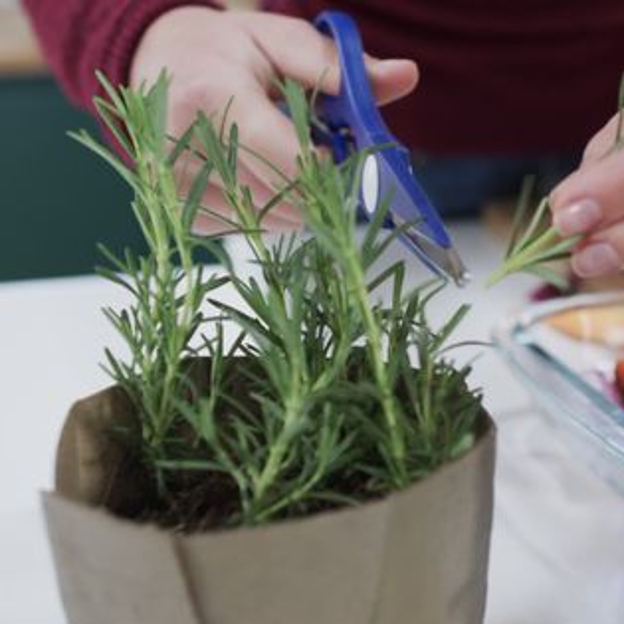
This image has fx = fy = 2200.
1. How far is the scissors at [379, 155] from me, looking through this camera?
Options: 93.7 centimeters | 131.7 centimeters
93.7 centimeters
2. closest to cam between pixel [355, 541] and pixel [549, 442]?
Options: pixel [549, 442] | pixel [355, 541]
pixel [355, 541]
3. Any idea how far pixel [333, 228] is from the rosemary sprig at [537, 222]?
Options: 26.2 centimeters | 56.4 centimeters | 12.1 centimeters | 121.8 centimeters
12.1 centimeters
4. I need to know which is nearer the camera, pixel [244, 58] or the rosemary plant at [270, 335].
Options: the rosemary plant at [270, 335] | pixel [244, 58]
the rosemary plant at [270, 335]
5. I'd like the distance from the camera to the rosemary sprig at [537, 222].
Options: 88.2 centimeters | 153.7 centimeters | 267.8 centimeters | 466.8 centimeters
88.2 centimeters
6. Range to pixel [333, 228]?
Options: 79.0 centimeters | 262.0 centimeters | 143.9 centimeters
79.0 centimeters
